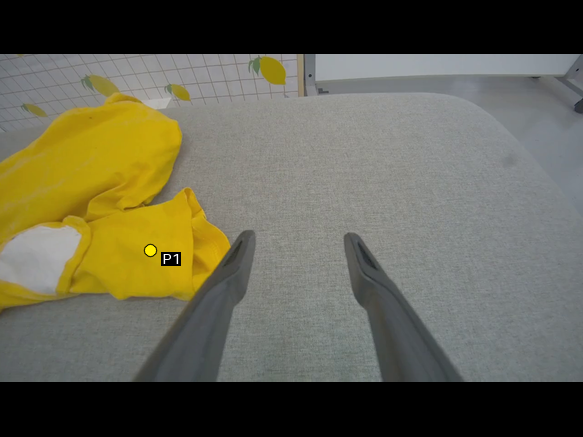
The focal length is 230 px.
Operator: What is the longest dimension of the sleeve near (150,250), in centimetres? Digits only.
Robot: 11.7
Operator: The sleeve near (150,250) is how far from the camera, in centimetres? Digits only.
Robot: 16.6
